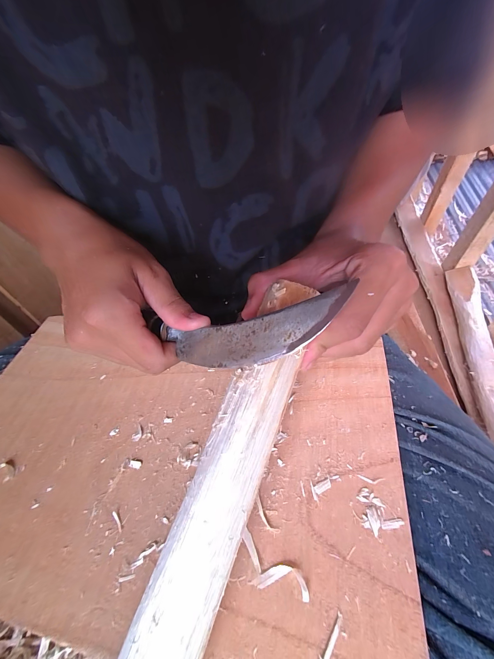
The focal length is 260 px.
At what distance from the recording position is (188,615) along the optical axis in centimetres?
9.7

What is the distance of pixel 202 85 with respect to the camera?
0.487 ft

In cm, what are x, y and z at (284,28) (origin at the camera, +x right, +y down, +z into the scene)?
(1.9, -15.3, 13.5)

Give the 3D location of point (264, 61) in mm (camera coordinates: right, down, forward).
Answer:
(9, -143, 141)

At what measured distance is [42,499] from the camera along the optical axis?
0.169 meters

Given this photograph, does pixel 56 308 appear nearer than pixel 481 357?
No

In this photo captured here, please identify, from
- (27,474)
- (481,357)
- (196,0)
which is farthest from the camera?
(481,357)

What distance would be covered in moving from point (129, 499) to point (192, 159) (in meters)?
0.220

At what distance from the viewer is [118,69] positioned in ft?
0.477

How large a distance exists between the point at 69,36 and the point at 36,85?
0.041m

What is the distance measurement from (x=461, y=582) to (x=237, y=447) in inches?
5.41

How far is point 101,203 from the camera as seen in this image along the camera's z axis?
0.207 m

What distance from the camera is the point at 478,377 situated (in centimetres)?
36.1

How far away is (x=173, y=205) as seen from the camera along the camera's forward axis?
202mm

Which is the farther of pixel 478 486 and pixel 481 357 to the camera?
pixel 481 357

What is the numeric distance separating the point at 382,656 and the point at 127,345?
7.17 inches

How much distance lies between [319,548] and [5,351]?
1.142 ft

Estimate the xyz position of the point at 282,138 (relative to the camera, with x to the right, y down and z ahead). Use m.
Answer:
(0.023, -0.126, 0.174)

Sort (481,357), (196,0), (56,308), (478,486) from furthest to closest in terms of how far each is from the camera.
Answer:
(56,308) → (481,357) → (478,486) → (196,0)

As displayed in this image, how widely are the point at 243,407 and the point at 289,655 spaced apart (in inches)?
4.23

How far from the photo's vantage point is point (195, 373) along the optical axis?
8.28 inches

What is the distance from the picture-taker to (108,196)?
0.677 feet
